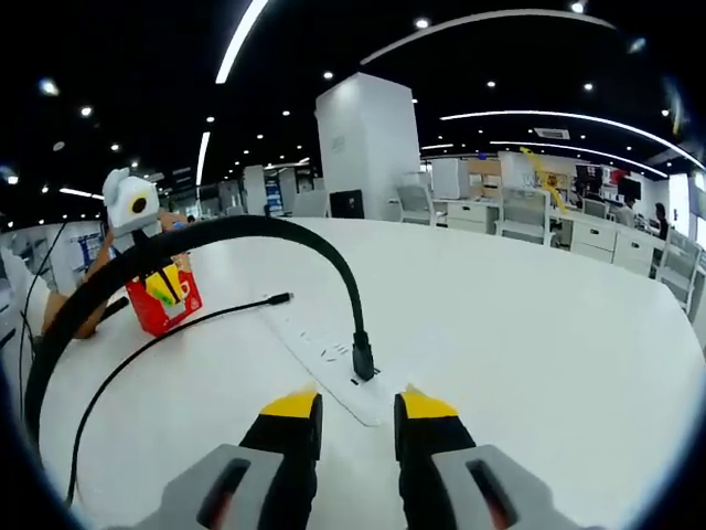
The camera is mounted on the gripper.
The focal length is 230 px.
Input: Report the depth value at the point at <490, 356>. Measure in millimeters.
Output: Roughly 181 millimeters.
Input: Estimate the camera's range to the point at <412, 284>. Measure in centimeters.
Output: Roughly 34.8 centimeters.
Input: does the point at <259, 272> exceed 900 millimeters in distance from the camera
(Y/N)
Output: N.
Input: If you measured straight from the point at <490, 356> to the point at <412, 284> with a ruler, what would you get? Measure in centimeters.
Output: Roughly 18.3 centimeters.
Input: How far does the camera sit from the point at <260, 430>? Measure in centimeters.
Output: Roughly 7.1 centimeters.
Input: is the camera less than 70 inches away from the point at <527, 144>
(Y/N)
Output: N.
